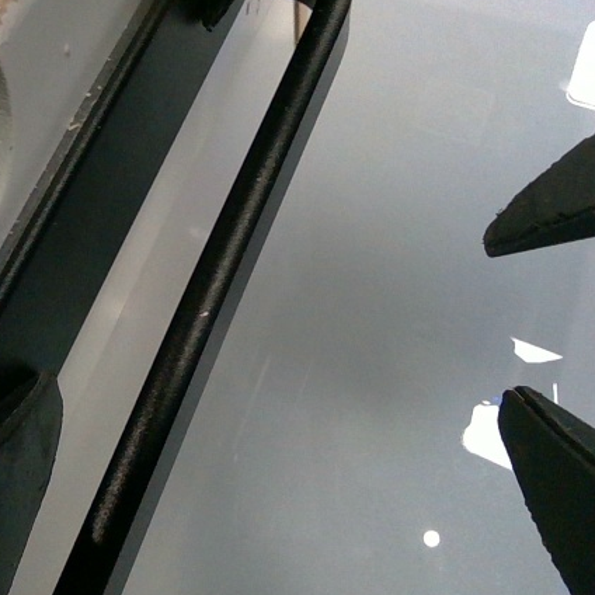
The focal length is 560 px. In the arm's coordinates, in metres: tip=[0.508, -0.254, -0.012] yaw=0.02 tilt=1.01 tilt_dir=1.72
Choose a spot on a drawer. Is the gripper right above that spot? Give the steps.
Drawer: at (45, 77)
Where the gripper would land: (308, 493)
Offset right in the picture ≈ -0.029 m
Offset up in the picture ≈ 0.040 m
Picture right, in the arm's axes = (cos(yaw), sin(yaw)) = (cos(0.02), sin(0.02)) = (1.000, 0.020)
Picture up, in the arm's axes = (-sin(yaw), cos(yaw)) = (-0.020, 1.000)
Move = offset right × picture right + offset up × picture up = -0.029 × (1.000, 0.020) + 0.040 × (-0.020, 1.000) = (-0.030, 0.039) m
New position = tip + move = (0.508, -0.254) + (-0.030, 0.039) = (0.478, -0.215) m
Distance to move = √((-0.030)² + 0.039²) = 0.049 m
Lined up (within 0.02 m)? 0.049 ≥ 0.02, so no
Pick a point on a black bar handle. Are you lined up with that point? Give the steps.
Black bar handle: at (240, 237)
Where the gripper would land: (308, 493)
Offset right in the picture ≈ -0.003 m
Offset up in the picture ≈ 0.021 m
Picture right, in the arm's axes = (cos(yaw), sin(yaw)) = (cos(0.02), sin(0.02)) = (1.000, 0.020)
Picture up, in the arm's axes = (-sin(yaw), cos(yaw)) = (-0.020, 1.000)
Move = offset right × picture right + offset up × picture up = -0.003 × (1.000, 0.020) + 0.021 × (-0.020, 1.000) = (-0.003, 0.021) m
New position = tip + move = (0.508, -0.254) + (-0.003, 0.021) = (0.505, -0.233) m
Distance to move = √((-0.003)² + 0.021²) = 0.021 m
Lined up (within 0.02 m)? 0.021 ≥ 0.02, so no
